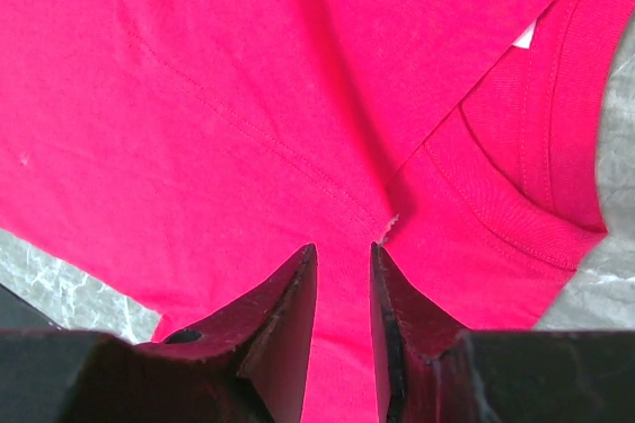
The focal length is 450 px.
**Question:** how much to nudge the hand left or right for the cloth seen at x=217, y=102
I need it in centimeters. Number only. Use signs: + is right.
**Answer:** -7.1

**Question:** how much further does the gripper need to advance to be level with the cloth
I need it in centimeters. Number only.
**Answer:** 11.1

